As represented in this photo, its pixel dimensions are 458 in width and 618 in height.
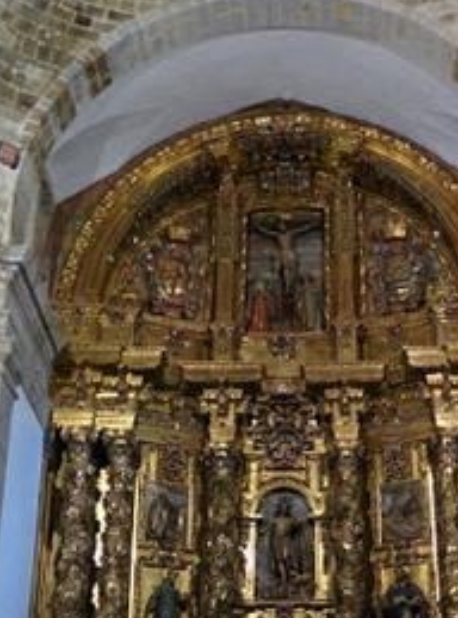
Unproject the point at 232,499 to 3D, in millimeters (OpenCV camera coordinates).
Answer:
(42, 2020, 14418)

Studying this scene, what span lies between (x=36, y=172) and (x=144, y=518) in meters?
3.77

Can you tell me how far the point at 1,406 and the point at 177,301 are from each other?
152 inches

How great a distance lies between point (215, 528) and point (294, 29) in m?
5.32

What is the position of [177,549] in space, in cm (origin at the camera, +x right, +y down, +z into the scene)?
(-53, 253, 1435)

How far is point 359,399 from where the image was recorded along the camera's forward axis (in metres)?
14.7

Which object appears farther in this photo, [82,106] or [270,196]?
[270,196]

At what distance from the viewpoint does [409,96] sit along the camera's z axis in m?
15.0

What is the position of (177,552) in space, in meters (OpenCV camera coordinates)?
(-0.53, 2.55, 14.32)

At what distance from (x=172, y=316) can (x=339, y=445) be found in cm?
249

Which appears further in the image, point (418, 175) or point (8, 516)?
point (418, 175)

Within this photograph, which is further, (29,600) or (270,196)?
(270,196)

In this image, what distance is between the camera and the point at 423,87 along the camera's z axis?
577 inches

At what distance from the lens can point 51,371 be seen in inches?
571

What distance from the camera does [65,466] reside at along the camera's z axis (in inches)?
558

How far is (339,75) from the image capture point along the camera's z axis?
49.8 ft

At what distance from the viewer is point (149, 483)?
14.5m

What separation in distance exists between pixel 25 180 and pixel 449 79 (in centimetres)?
440

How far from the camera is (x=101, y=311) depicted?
49.2 ft

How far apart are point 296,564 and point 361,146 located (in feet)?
16.3

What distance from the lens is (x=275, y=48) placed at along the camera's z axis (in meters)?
14.8
